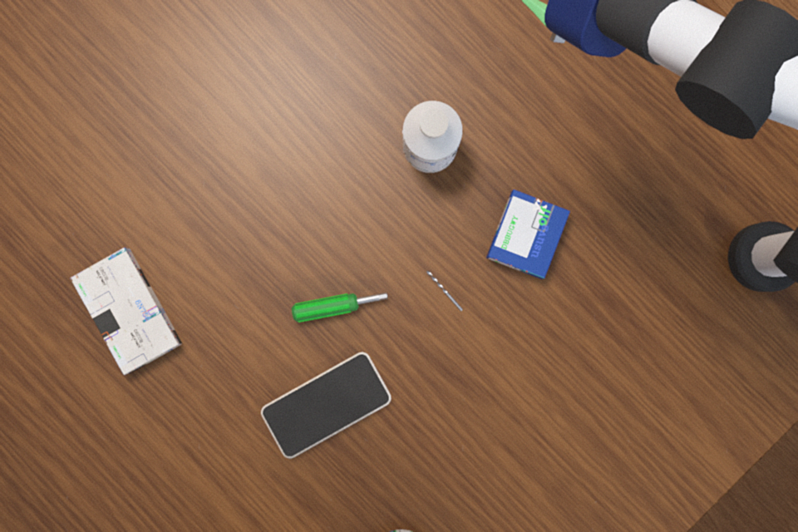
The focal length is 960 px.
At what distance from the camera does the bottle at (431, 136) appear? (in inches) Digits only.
40.0

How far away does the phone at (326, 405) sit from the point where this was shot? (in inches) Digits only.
44.9

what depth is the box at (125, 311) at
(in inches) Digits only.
44.4

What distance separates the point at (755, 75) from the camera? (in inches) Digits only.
24.2

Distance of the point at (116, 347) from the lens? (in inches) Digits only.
44.4

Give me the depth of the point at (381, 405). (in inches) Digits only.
44.9

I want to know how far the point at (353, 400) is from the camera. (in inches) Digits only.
44.9

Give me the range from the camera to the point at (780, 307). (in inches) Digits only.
45.4

